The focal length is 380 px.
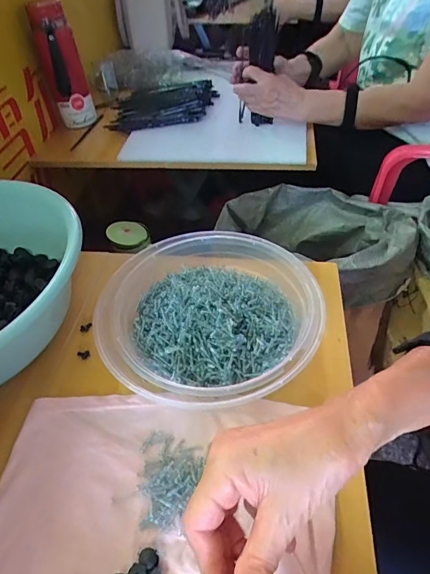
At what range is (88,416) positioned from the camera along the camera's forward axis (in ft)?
1.142

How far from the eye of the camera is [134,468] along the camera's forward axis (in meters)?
0.315

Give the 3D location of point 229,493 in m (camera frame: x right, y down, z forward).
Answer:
(0.008, 0.119, 0.215)

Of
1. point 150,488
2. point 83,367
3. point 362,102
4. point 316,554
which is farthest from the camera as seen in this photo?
point 362,102

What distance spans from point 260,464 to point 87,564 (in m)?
0.165

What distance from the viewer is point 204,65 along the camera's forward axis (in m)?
1.021

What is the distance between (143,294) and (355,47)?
2.741 feet

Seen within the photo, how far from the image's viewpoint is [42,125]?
0.830 m

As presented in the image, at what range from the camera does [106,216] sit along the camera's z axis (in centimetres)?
134.2

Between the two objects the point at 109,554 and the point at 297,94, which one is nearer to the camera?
the point at 109,554

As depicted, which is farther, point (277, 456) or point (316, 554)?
point (316, 554)

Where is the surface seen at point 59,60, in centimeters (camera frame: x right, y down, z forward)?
(-31.5, -45.6, 77.8)

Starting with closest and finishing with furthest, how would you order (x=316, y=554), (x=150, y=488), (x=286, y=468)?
(x=286, y=468) < (x=316, y=554) < (x=150, y=488)

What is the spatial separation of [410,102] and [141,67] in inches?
25.51

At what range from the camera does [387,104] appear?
704mm

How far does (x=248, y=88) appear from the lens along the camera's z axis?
29.98 inches

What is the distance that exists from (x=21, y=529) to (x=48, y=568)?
0.038 m

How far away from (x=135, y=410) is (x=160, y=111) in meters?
0.715

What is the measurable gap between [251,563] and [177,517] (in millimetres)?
97

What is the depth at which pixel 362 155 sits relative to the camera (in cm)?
77.9

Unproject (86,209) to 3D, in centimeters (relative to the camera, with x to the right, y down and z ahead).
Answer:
(-43.8, -26.5, 130.1)

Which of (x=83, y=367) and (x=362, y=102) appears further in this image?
(x=362, y=102)

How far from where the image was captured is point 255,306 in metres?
0.392
